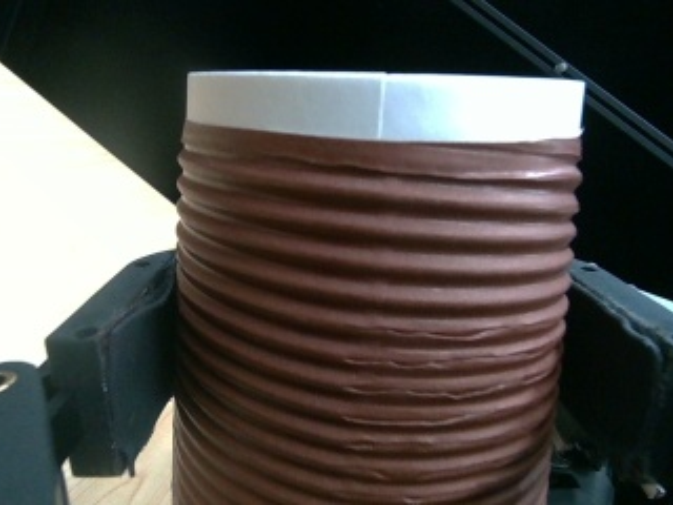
[INFO] pixel (89, 93) camera depth: 119.3 centimetres
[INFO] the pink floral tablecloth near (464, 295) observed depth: Pink floral tablecloth not found
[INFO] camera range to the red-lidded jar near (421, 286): Red-lidded jar not visible
